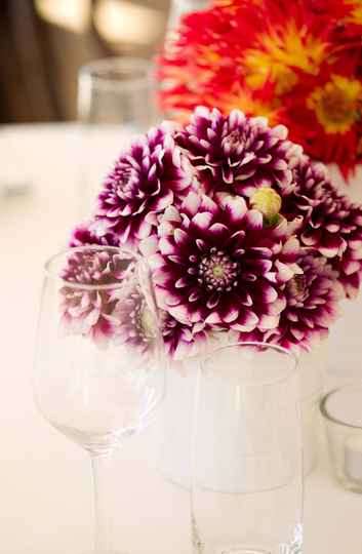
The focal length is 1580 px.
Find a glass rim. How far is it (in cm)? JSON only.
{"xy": [83, 249], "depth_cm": 95.8}
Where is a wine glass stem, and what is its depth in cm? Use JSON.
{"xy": [103, 503], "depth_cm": 100.1}
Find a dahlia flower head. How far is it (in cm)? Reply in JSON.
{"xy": [106, 295], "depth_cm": 91.7}
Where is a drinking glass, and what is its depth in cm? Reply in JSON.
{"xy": [111, 115], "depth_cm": 148.3}
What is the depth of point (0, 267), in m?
1.502
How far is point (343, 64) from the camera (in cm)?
114.5
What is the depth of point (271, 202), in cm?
100.0
